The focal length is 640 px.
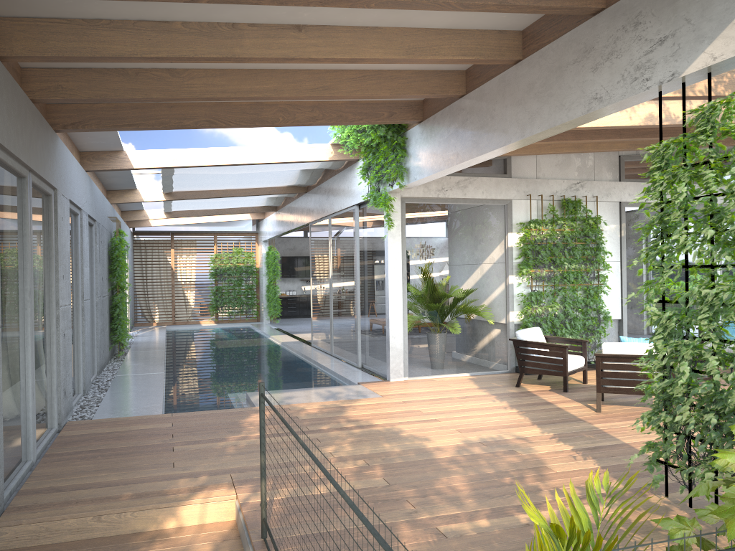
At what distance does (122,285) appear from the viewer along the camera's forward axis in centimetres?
1242

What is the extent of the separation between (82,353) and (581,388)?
6601mm

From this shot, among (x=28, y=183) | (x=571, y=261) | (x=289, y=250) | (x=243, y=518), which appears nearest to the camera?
(x=243, y=518)

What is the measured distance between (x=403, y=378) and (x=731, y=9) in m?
6.56

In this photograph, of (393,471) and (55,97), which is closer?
(393,471)

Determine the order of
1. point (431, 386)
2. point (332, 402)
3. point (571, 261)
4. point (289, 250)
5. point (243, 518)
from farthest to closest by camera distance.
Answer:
point (289, 250) > point (571, 261) > point (431, 386) > point (332, 402) > point (243, 518)

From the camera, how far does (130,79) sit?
5.72 metres

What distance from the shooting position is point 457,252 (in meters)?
9.50

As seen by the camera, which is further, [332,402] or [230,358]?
[230,358]

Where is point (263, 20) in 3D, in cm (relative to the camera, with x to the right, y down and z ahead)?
(-80, -196, 490)

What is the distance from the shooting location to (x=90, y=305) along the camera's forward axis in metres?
9.76

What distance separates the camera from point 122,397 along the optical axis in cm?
833

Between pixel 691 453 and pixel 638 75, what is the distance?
2470 millimetres

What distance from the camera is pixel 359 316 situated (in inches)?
419

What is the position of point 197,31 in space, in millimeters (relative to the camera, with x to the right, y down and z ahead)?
(-1282, -1840, 4807)

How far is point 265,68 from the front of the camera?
6071 mm

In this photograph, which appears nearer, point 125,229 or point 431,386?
point 431,386

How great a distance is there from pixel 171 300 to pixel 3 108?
58.3ft

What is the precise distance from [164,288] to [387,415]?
15.9m

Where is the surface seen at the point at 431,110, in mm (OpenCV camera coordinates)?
(758, -1967, 7600)

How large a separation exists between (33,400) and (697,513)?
514cm

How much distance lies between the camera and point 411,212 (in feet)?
30.5

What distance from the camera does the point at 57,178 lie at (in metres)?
6.55
